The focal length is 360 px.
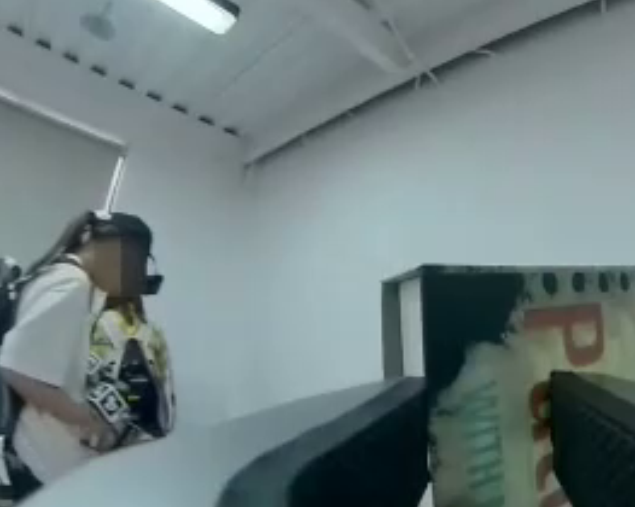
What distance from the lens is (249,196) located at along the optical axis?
352.7cm

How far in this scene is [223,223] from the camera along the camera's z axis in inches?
137.17

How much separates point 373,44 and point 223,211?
7.122ft

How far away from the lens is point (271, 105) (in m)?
2.582

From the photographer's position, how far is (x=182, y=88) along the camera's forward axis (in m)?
2.399

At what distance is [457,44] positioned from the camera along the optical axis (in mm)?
1703

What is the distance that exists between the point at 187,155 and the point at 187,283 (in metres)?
1.087

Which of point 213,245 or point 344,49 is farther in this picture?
point 213,245

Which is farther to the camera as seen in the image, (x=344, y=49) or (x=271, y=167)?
(x=271, y=167)

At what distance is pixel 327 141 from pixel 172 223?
155.9 cm

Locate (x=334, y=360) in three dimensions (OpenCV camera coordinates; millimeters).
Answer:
(118, 934, 3296)

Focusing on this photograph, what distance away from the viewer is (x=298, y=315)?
11.101 feet

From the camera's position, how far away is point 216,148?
322.4 cm

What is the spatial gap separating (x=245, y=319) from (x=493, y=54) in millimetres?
2890

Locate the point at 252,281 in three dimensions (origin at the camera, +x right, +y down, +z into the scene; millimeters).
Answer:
(-566, 241, 3417)

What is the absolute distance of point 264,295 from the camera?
340.1 centimetres

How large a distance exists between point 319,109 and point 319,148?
748 millimetres

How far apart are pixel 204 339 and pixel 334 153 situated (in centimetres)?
193.4

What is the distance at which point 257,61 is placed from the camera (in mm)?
2133

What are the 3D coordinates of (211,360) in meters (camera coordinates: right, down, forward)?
(-0.921, 0.903, 3.323)

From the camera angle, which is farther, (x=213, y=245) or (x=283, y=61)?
(x=213, y=245)
